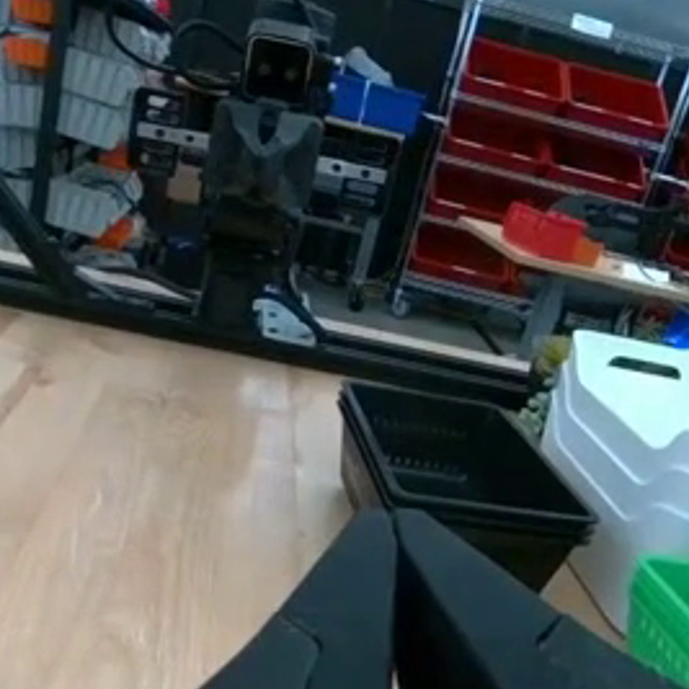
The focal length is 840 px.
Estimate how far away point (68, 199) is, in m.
2.617
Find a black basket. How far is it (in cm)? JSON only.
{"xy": [442, 458], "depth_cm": 54.6}
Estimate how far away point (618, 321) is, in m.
2.953
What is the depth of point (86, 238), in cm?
273.1
